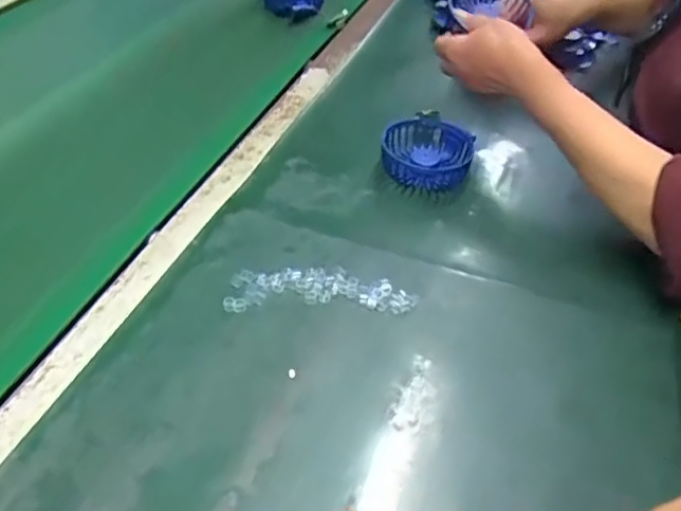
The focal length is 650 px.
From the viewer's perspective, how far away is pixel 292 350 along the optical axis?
457 millimetres

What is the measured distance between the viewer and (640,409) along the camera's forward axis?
435 millimetres

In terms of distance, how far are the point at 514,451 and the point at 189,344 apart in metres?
0.222

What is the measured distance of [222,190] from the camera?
58.9 centimetres

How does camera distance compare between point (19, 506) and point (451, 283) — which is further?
point (451, 283)

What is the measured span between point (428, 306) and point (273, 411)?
5.71 inches

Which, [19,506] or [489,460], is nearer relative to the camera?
[19,506]

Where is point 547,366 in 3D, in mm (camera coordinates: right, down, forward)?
(147, 79, 456)

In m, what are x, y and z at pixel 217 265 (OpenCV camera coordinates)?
(-0.096, 0.007, 0.514)

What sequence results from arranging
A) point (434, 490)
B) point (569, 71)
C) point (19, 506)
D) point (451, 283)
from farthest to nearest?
point (569, 71)
point (451, 283)
point (434, 490)
point (19, 506)

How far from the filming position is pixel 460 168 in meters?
0.598

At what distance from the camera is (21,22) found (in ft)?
4.001

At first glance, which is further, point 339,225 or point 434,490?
point 339,225

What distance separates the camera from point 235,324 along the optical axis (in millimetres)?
468

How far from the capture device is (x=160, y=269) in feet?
1.674

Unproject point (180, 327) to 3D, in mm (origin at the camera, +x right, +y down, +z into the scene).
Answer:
(-110, 49, 456)

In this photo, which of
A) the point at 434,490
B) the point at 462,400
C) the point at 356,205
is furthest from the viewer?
the point at 356,205

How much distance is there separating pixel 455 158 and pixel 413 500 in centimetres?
34.6

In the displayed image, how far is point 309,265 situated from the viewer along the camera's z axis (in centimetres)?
52.0

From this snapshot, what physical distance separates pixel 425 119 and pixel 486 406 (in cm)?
33.3

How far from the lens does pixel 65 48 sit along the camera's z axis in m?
1.259

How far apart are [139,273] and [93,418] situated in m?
0.143

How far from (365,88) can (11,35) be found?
818 millimetres
